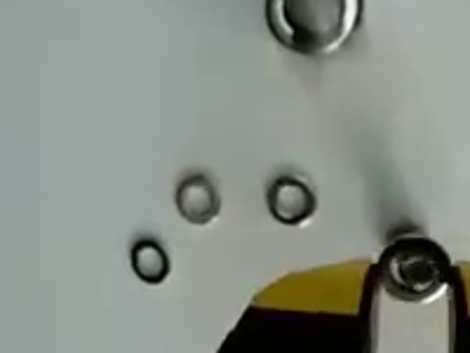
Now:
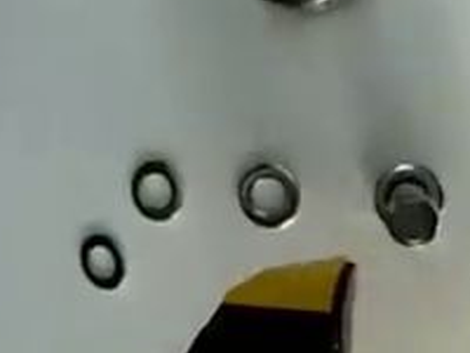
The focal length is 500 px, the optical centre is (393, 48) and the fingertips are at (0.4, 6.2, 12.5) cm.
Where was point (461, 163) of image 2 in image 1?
[448, 176]
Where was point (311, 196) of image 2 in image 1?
[326, 199]
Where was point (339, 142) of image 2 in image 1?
[348, 159]
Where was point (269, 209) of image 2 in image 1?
[292, 210]
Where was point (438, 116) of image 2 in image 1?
[430, 137]
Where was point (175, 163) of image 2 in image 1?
[212, 175]
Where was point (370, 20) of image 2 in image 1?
[369, 60]
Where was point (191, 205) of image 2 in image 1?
[227, 210]
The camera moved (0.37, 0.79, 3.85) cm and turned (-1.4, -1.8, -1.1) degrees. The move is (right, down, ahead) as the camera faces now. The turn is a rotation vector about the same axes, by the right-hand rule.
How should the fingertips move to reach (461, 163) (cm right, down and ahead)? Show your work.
Same point in image 1: (448, 176)
Lens distortion: small
Corrected for the turn = (448, 176) rotated by (1.4, 1.8, 1.1) degrees = (461, 165)
Parallax in y = 165 - 163 = 2 px, too small to triangulate
Depth by eye ≈ 14.1 cm
Right of the camera = (x - centre x) · depth / focal length = (461 - 393) · 14.1 / 500 = 1.9 cm
Down from the camera = (y - centre y) · depth / focal length = (163 - 48) · 14.1 / 500 = 3.2 cm
Offset = (right, down, depth) - fingertips = (1.9, 3.2, 14.1) - (0.4, 6.2, 12.5) = (1.5, -3.0, 1.6) cm
Between the fingers? no
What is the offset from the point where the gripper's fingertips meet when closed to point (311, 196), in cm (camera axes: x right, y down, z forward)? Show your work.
Same point in image 1: (326, 199)
Lens distortion: small
Corrected for the turn = (326, 199) rotated by (1.4, 1.8, 1.1) degrees = (340, 184)
Parallax in x = 340 - 311 = 29 px
Pixels from centre = 340 - 393 = -53 px
Depth = (focal length · move right - pixels from centre · move ahead) / parallax = (500 · 0.37 - (-53) · 3.85) / 29 = (185 - (-204.05)) / 29 = 389.05 / 29 = 13.4 cm
Right of the camera ≈ -2.3 cm
Down from the camera ≈ 4.1 cm
Offset = (right, down, depth) - fingertips = (-2.3, 4.1, 13.4) - (0.4, 6.2, 12.5) = (-2.7, -2.1, 0.9) cm
Between the fingers? no
